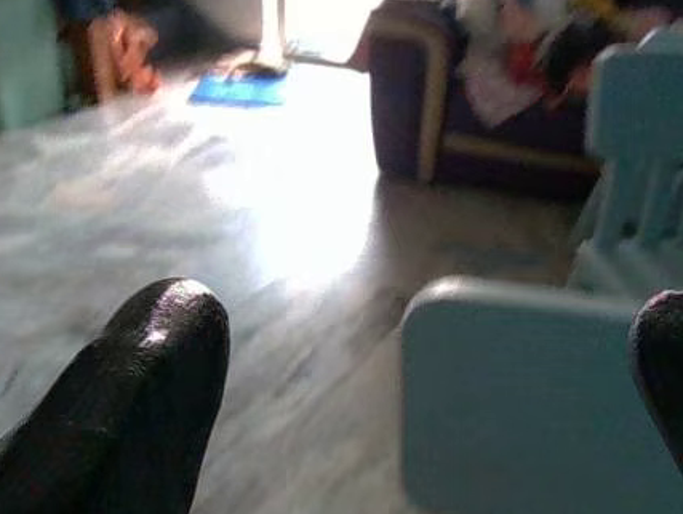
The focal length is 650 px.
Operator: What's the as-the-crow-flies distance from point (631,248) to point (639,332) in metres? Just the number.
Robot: 1.22
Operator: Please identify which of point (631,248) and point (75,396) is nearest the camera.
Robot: point (75,396)
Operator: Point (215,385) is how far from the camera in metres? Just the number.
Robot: 0.10
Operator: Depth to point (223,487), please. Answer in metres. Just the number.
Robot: 1.09
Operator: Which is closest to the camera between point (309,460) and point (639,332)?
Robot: point (639,332)
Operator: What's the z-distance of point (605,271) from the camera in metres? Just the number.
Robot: 1.14
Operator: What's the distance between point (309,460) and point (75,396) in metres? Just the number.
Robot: 1.12
